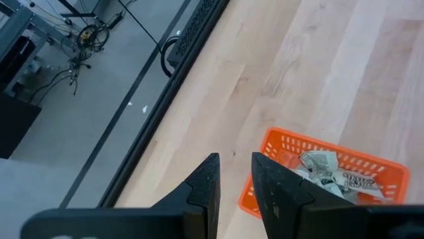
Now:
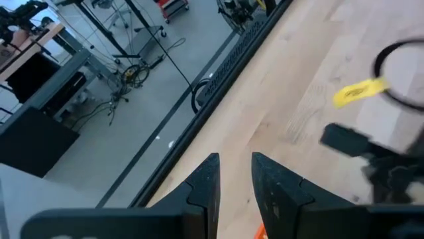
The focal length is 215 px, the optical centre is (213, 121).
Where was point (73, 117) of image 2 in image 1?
[28, 89]
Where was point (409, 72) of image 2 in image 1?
[379, 17]
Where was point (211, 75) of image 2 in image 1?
[178, 32]
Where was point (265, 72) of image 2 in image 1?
[240, 24]
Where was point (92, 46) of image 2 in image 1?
[32, 4]
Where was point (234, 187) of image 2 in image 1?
[219, 143]
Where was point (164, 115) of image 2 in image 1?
[133, 80]
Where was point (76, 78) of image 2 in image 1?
[21, 44]
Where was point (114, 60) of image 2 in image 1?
[64, 20]
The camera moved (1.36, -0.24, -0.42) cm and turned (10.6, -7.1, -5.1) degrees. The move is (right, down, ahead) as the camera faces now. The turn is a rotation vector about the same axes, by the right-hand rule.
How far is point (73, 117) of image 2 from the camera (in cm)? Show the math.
Same point in image 1: (28, 89)
Lens distortion: small
Corrected for the turn = (28, 89) rotated by (-10.6, 7.1, 5.1) degrees = (74, 117)
Shift in x = 74 - 73 = 1 px, too small to triangulate
Depth ≈ 266.1 cm
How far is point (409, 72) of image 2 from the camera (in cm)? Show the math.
Same point in image 1: (379, 17)
Lens distortion: small
Corrected for the turn = (379, 17) rotated by (-10.6, 7.1, 5.1) degrees = (420, 70)
Shift in x = 420 - 409 = 11 px
Pixels from centre = 420 - 213 = 207 px
Depth = (focal length · move right - pixels from centre · move ahead) / shift = (215 · 1.36 - 207 · (-0.42)) / 11 = (292.4 - (-86.94)) / 11 = 379.34 / 11 = 34.5 cm
